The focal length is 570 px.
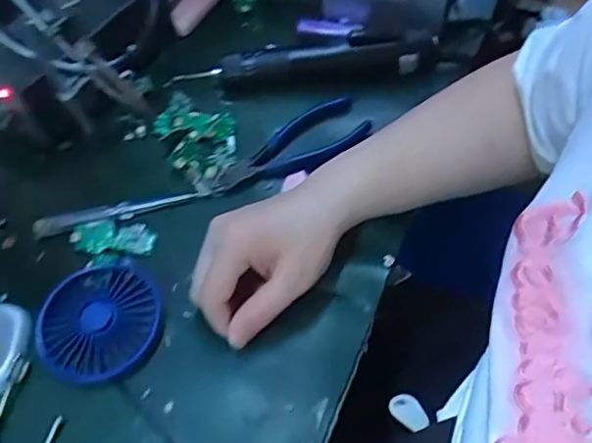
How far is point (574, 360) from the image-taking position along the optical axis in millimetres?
252

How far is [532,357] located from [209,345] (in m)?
0.221

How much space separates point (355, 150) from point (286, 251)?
11.1 centimetres

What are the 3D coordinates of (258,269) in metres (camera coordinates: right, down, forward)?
(-0.025, 0.031, 0.377)

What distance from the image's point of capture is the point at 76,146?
1.653 feet

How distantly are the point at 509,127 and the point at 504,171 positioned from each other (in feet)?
0.114

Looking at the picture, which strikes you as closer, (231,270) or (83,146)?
(231,270)

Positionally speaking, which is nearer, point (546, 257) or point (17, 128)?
point (546, 257)

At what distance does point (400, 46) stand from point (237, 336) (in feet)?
1.048

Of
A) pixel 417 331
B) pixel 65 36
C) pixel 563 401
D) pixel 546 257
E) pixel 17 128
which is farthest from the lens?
pixel 417 331

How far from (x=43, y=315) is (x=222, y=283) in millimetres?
138

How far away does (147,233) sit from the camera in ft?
1.487

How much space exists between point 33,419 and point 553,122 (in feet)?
1.315

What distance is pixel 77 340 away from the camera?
39.5 cm

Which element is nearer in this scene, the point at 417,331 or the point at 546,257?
the point at 546,257

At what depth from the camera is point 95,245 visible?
1.456ft

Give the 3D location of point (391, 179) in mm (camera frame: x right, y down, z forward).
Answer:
(70, -30, 415)

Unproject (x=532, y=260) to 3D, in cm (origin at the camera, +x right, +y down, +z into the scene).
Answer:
(12.3, 2.0, 29.6)

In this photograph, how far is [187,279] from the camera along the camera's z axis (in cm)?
43.3

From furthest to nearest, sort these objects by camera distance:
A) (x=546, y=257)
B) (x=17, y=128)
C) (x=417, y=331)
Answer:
(x=417, y=331), (x=17, y=128), (x=546, y=257)

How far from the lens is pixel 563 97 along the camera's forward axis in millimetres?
372

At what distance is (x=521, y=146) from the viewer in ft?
1.454

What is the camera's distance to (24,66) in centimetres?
47.2
